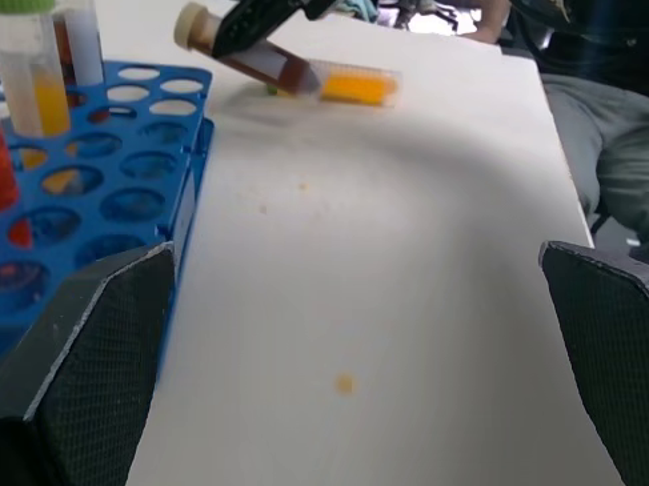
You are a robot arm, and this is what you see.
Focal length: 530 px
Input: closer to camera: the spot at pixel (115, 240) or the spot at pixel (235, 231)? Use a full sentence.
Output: Between the spot at pixel (235, 231) and the spot at pixel (115, 240), the nearer to the camera turns out to be the spot at pixel (115, 240).
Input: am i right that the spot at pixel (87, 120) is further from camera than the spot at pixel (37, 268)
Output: Yes
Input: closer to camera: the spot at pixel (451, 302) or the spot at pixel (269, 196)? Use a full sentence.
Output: The nearer to the camera, of the spot at pixel (451, 302) and the spot at pixel (269, 196), is the spot at pixel (451, 302).
